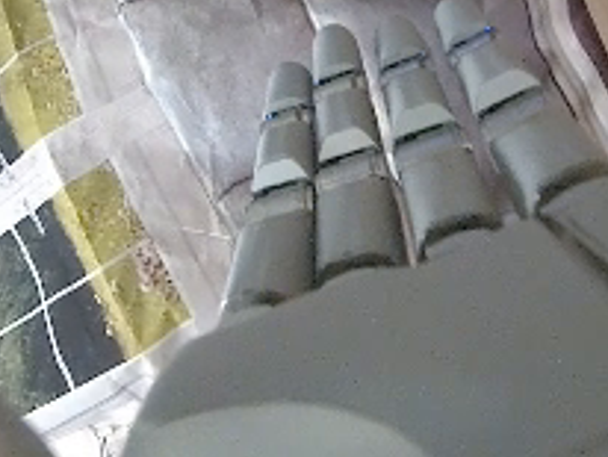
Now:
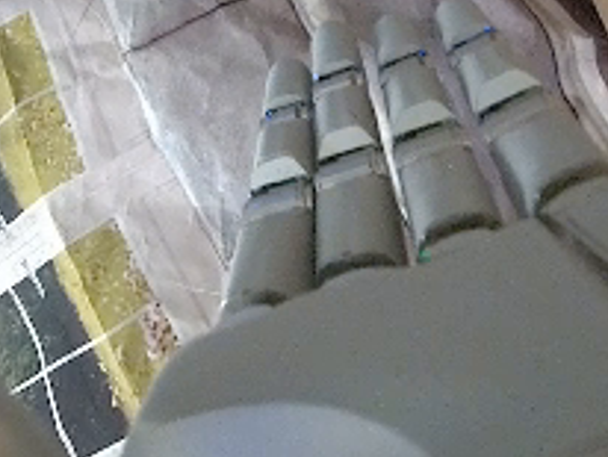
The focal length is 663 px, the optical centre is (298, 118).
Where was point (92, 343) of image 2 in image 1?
[88, 277]
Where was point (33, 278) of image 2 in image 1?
[34, 217]
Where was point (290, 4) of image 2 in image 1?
out of view
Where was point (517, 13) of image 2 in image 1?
out of view
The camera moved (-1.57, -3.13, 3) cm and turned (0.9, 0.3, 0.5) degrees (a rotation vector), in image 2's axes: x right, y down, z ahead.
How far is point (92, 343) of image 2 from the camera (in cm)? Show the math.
Same point in image 1: (88, 277)
Lens distortion: small, but non-square pixels can throw off triangulation
Estimated depth ≈ 53.0 cm
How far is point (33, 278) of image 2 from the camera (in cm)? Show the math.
Same point in image 1: (34, 217)
Lens distortion: small, but non-square pixels can throw off triangulation
Estimated depth ≈ 54.9 cm
